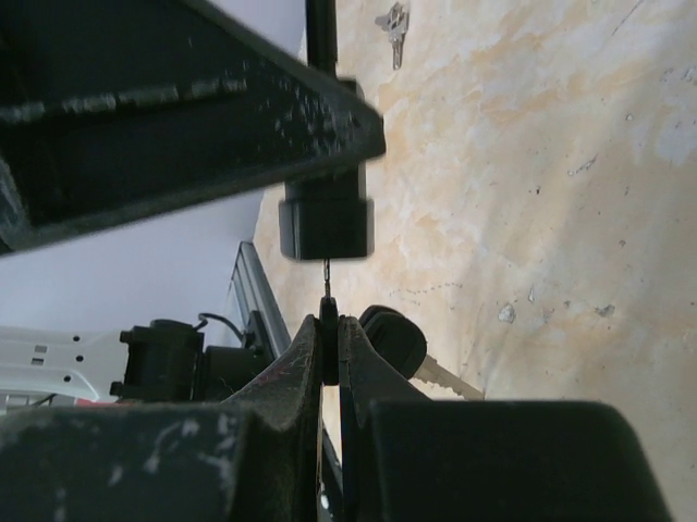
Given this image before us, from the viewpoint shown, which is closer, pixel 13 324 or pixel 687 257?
pixel 687 257

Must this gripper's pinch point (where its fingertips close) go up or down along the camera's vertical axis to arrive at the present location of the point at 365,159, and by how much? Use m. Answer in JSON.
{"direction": "up", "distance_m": 0.046}

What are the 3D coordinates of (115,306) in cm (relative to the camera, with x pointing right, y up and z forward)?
(-39.4, -7.1, 71.8)

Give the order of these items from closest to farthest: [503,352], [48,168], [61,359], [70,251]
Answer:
[48,168] → [503,352] → [61,359] → [70,251]

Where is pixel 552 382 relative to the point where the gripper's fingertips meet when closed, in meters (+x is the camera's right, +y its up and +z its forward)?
(0.079, -0.023, 0.007)

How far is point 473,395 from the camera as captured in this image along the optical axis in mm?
190

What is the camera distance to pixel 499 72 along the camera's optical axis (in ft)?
0.682

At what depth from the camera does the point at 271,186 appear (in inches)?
3.92

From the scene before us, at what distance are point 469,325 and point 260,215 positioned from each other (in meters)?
0.489

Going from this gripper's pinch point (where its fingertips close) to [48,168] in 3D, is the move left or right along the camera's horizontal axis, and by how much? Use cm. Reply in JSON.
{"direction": "left", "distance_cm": 5.5}

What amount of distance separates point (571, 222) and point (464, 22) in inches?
5.79

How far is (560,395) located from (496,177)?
3.92 inches

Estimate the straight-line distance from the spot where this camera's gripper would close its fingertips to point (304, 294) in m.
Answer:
0.269

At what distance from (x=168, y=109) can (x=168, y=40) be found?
0.014 m

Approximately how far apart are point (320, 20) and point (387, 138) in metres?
0.200

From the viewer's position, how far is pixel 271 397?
78 mm

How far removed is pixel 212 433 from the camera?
0.032 meters

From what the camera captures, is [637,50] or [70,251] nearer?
[637,50]

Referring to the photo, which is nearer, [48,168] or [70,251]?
[48,168]

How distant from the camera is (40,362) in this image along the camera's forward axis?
0.359 meters

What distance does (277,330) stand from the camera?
0.484 metres

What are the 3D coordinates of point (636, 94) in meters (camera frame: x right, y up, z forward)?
(0.098, 0.058, 0.143)

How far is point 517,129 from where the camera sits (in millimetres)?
191

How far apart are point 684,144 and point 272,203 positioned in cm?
50.1

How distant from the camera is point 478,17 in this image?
0.751ft

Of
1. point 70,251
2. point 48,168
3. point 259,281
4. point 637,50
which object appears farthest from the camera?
point 70,251

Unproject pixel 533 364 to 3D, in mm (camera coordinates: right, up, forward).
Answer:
(72, -39, 165)
